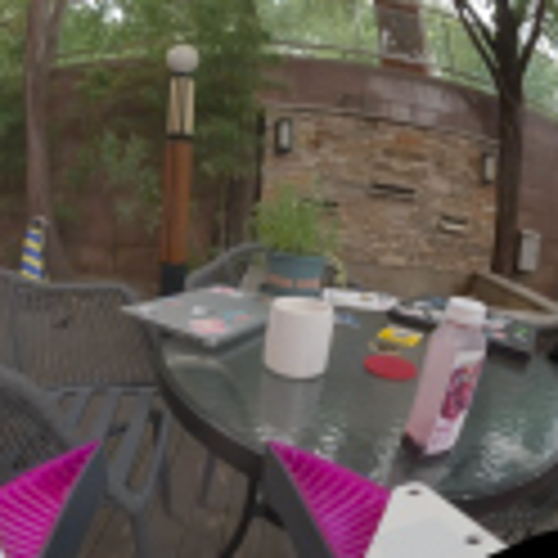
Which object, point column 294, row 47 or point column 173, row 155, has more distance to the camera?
point column 294, row 47
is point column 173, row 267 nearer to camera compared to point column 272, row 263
no
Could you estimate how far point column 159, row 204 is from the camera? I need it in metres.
about 2.80 m
